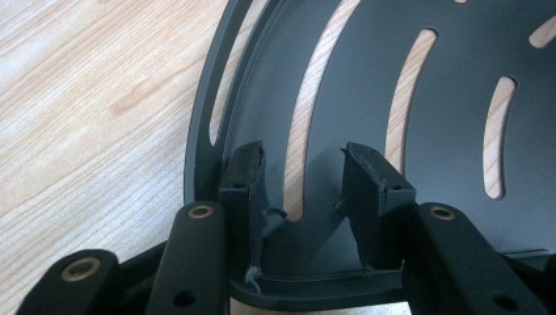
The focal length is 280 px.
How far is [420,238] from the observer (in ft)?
0.203

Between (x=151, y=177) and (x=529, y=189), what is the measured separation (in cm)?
14.3

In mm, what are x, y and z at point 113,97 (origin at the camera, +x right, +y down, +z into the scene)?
(-75, -27, 129)

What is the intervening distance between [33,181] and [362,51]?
14.9cm

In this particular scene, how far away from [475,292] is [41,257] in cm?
14.4

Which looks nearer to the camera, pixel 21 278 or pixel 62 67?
pixel 21 278

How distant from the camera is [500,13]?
12.1 centimetres

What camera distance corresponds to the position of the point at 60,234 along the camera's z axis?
114 mm

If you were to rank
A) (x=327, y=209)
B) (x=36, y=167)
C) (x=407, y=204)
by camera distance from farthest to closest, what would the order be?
1. (x=36, y=167)
2. (x=327, y=209)
3. (x=407, y=204)

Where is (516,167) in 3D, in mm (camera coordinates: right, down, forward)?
(85, 4, 100)

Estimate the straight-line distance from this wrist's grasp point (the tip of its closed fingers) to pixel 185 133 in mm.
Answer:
55

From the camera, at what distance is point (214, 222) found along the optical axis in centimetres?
6.5

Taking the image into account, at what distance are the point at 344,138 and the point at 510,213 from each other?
6.2 cm

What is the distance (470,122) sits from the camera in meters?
0.105

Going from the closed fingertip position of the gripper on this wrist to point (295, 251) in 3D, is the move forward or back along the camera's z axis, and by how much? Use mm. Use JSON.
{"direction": "back", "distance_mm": 17}

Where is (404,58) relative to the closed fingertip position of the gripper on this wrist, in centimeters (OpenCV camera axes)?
(4.1, -4.7, 0.2)

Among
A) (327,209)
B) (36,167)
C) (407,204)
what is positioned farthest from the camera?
(36,167)

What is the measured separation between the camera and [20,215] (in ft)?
0.382

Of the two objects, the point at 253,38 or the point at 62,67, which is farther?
the point at 62,67

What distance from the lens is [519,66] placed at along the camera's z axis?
0.367ft

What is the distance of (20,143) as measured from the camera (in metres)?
0.124

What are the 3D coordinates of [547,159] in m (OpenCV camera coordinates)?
(0.097, 0.001, 0.101)

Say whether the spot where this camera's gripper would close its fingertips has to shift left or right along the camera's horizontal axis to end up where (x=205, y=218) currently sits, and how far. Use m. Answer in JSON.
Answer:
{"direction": "left", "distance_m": 0.027}

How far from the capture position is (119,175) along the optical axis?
120 millimetres

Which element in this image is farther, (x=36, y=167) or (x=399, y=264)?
(x=36, y=167)

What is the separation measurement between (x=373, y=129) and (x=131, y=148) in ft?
0.330

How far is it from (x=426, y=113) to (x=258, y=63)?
0.219 feet
